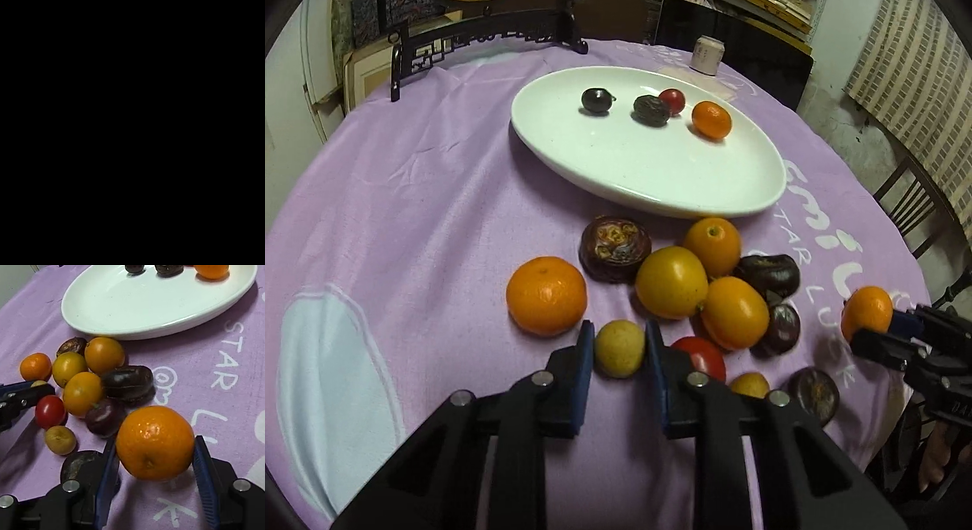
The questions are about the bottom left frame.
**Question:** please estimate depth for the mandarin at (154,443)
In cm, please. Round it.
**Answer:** Roughly 10 centimetres.

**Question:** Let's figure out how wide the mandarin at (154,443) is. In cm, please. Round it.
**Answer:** Roughly 4 centimetres.

